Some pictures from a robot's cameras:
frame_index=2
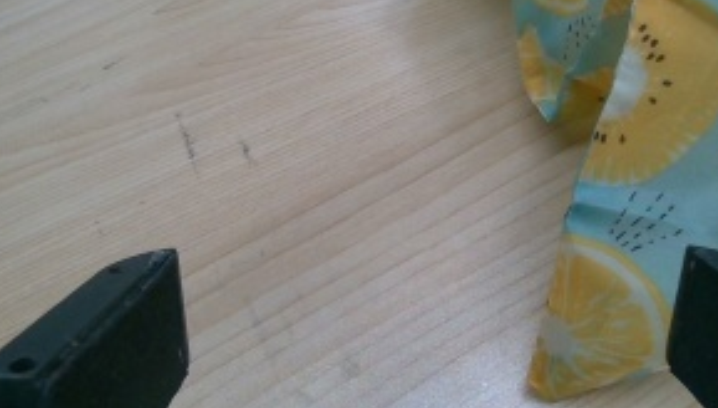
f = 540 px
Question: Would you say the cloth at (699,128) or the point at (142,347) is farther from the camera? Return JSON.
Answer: {"estimate": "cloth at (699,128)"}

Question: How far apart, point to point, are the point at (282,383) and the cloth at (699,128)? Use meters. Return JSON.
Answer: {"estimate_m": 0.132}

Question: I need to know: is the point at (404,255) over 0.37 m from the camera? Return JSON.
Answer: {"estimate": false}

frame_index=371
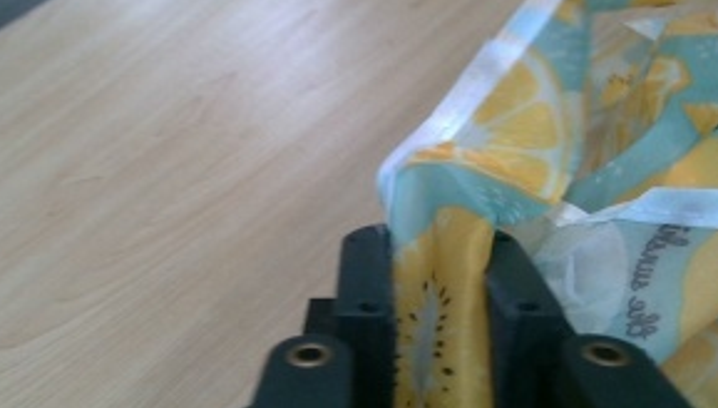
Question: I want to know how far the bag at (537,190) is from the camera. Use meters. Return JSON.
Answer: {"estimate_m": 0.106}

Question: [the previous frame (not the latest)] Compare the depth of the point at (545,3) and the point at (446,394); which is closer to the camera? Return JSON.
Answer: {"estimate": "point at (446,394)"}

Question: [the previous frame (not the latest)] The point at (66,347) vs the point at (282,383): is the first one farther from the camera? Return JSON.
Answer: {"estimate": false}

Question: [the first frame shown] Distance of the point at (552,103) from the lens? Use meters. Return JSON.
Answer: {"estimate_m": 0.185}

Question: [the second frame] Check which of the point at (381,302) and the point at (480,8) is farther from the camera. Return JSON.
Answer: {"estimate": "point at (480,8)"}

